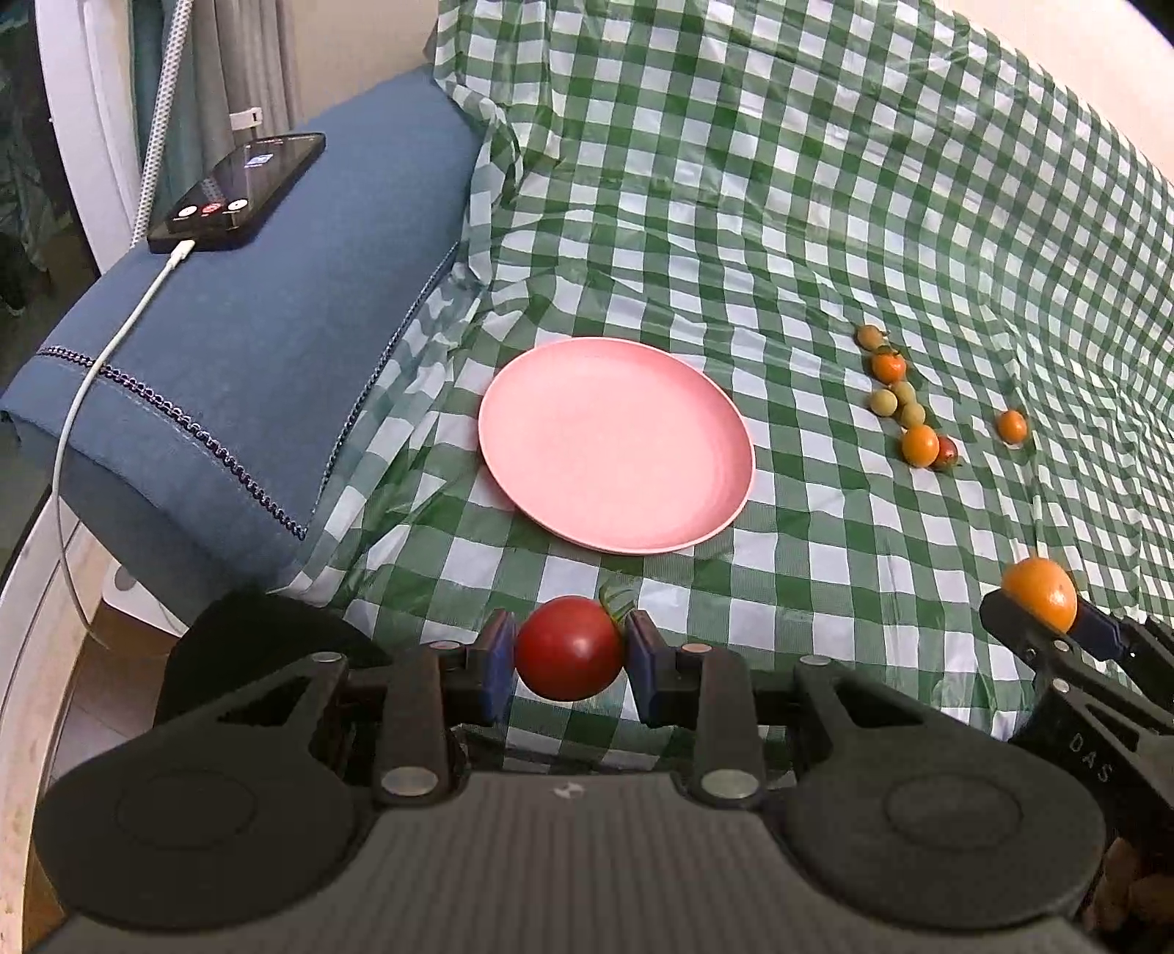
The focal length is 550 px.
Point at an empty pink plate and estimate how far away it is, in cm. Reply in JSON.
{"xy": [616, 439], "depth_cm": 40.2}
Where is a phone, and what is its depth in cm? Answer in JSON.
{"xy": [239, 191], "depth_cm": 26.1}
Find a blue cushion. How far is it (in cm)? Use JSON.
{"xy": [257, 344], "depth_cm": 24.0}
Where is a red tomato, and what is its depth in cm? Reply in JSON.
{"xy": [569, 646], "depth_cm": 13.0}
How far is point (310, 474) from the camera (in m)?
0.284
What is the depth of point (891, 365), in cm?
48.7
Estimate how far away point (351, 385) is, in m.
0.330
